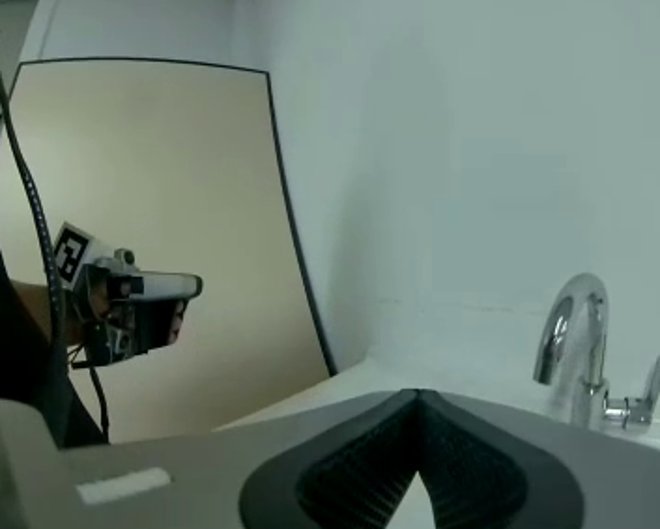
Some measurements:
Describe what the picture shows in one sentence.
A wrist-style camera view over dark gripper jaws shows a chrome faucet on the right by a pale wall, and a black-framed mirror on the left reflecting a hand-held device with a black-and-white square marker.
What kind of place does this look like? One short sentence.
It looks like a washroom or sink area with pale walls.
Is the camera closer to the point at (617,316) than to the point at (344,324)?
yes
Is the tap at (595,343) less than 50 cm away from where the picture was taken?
yes
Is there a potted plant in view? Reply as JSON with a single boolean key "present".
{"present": false}
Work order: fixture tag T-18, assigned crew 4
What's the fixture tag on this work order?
The fixture tag is T-18.
